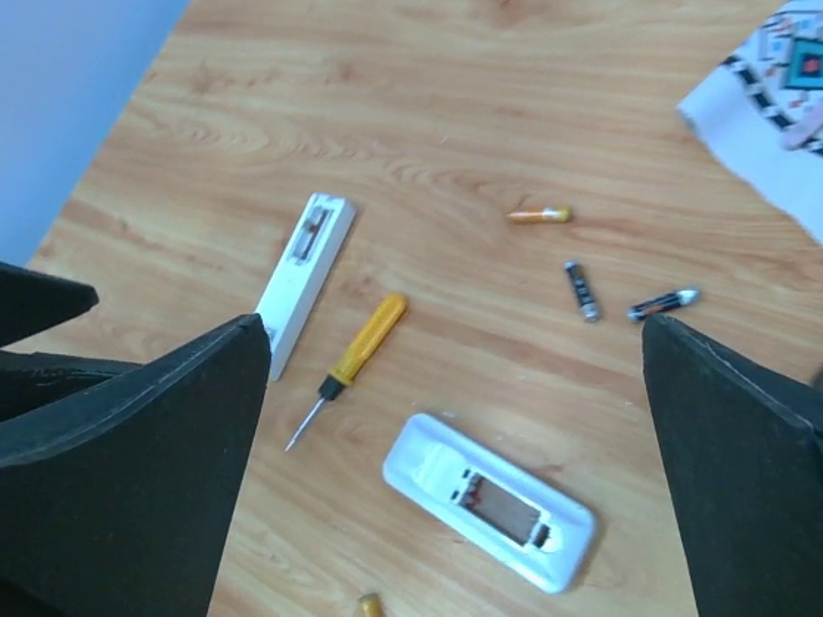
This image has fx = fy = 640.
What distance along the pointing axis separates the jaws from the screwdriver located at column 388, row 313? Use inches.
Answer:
roughly 7.0 inches
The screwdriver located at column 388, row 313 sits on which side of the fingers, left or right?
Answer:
left
